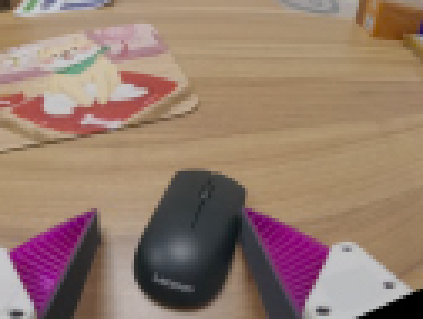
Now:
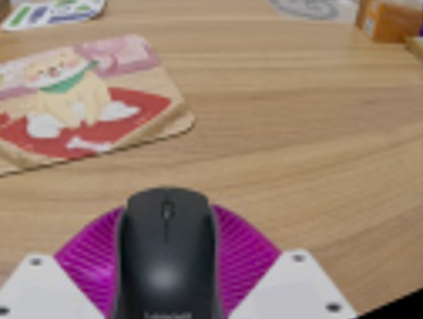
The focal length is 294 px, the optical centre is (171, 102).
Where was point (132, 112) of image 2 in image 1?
[141, 93]
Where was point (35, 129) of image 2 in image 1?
[50, 107]
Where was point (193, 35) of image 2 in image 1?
[199, 24]
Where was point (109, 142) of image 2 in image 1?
[119, 120]
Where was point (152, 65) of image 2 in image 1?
[160, 51]
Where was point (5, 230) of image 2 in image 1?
[20, 198]
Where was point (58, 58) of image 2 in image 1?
[71, 43]
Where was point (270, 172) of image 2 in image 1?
[266, 151]
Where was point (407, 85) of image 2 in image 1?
[403, 80]
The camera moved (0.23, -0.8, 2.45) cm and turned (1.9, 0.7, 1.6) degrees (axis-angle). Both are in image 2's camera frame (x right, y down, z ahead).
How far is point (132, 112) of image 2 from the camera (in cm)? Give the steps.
In image 1: (141, 93)
Lens distortion: small
With the camera's turn undone = (141, 93) rotated by (-1.9, -0.7, -1.6) degrees = (137, 104)
Shift in y = 104 − 112 = -8 px, too small to triangulate
Estimated depth ≈ 28.7 cm
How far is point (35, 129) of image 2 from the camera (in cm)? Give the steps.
In image 1: (50, 107)
Lens distortion: too large to triangulate
Estimated depth ≈ 26.9 cm
